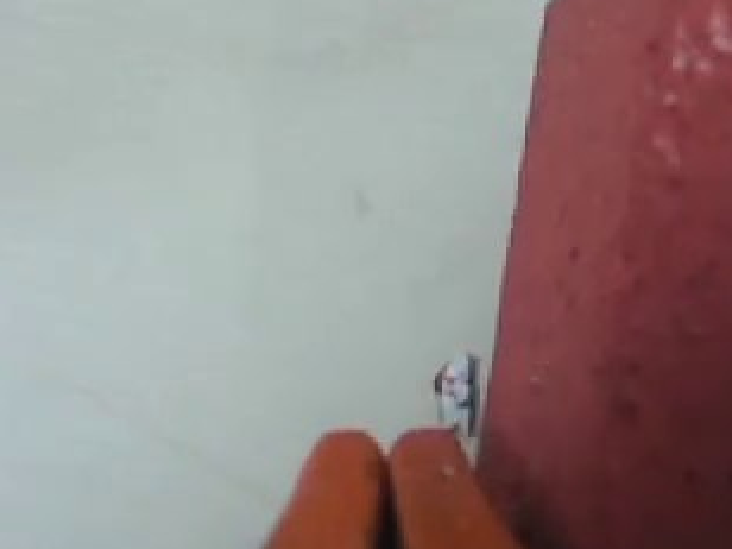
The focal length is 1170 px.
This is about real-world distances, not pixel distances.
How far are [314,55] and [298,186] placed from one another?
2.0 cm

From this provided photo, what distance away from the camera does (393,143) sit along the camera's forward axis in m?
0.168

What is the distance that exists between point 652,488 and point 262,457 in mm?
71

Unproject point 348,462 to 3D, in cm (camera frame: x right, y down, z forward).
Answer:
(-0.2, 1.7, 10.7)

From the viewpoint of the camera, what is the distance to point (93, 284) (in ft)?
0.522

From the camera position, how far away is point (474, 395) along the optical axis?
0.537ft

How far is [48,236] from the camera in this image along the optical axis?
0.522 feet

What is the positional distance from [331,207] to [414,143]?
0.016 metres

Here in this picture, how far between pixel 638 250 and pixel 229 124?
0.265ft

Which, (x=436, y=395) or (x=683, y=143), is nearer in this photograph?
(x=683, y=143)

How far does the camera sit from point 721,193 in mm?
98

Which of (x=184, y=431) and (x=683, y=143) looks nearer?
(x=683, y=143)

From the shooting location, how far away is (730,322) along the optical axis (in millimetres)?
98

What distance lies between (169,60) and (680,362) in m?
0.094

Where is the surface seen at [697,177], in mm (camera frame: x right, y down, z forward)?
(28, -8, 99)

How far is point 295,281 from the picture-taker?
16.3cm

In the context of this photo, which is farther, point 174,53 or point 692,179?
point 174,53

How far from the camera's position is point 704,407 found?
9.8cm

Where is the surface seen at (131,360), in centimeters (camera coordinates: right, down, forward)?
(-3.1, 1.1, 15.8)

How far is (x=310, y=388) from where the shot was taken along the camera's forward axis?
16.1 cm

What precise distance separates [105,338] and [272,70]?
44mm
